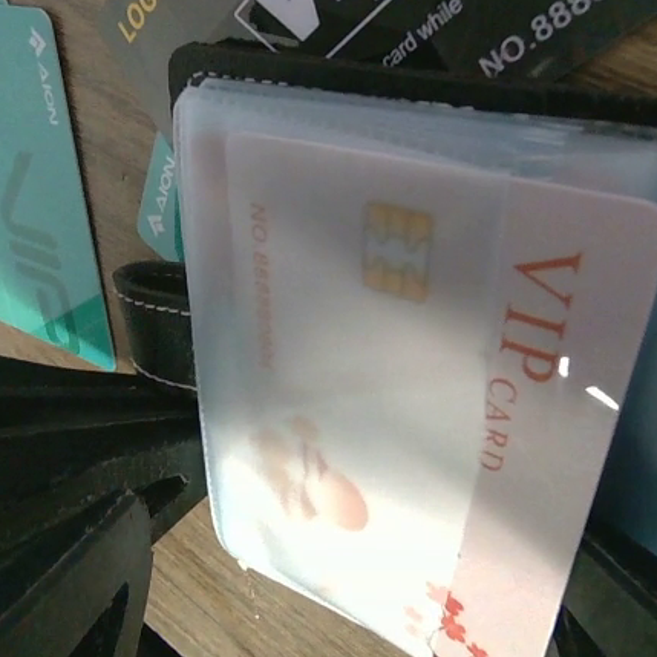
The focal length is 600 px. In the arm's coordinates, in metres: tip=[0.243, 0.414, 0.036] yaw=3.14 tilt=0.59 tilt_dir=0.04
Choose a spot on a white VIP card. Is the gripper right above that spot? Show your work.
White VIP card: pixel (451, 403)
Going straight down, the gripper lands at: (342, 517)
Error right in the image ≈ 0.017 m
Error up in the image ≈ 0.030 m
Image right, in the arm's axes = (cos(yaw), sin(yaw)) = (cos(3.14), sin(3.14)) = (-1.000, 0.002)
Image up, in the arm's axes = (-sin(yaw), cos(yaw)) = (-0.002, -1.000)
Move = error right × image right + error up × image up = 0.017 × (-1.000, 0.002) + 0.030 × (-0.002, -1.000) = (-0.017, -0.030) m
New position = tip + move = (0.243, 0.414) + (-0.017, -0.030) = (0.226, 0.384) m
Distance to move = √((-0.017)² + (-0.030)²) = 0.034 m
Lined up (within 0.02 m)? 0.034 ≥ 0.02, so no
